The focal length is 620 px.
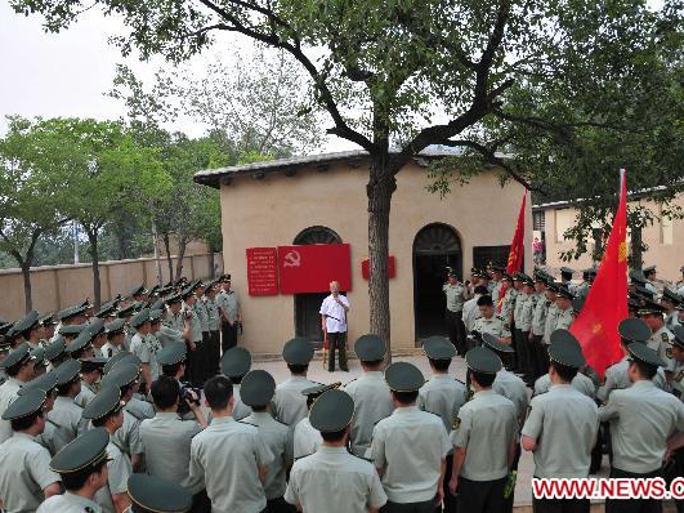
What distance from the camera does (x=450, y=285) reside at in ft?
41.8

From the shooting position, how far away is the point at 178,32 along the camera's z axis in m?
9.51

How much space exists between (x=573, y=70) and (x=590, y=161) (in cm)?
135

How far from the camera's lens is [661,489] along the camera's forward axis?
14.6ft

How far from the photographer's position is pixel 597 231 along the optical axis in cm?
946

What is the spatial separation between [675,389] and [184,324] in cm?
755

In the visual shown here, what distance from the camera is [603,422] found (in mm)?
4678

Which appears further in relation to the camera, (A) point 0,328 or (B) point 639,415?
(A) point 0,328

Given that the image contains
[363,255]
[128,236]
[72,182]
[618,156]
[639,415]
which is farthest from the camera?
[128,236]

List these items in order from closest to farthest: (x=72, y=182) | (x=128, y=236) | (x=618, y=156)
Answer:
(x=618, y=156) → (x=72, y=182) → (x=128, y=236)

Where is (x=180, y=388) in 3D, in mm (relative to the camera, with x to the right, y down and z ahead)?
(-1197, 982, 4576)

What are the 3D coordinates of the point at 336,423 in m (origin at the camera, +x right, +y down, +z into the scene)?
(-0.03, 0.93, 3.44)

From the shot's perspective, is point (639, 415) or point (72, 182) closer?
point (639, 415)

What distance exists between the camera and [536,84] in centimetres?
916

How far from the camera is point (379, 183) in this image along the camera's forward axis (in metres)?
9.26

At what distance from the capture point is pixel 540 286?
405 inches

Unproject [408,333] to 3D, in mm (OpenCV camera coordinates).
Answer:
(1481, 1694, 13600)

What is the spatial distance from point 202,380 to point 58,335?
166 inches

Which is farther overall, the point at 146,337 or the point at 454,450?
the point at 146,337

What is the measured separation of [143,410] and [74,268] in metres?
21.5

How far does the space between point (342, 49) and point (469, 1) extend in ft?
5.83

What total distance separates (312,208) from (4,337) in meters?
7.68

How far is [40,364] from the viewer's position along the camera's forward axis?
6.34 m
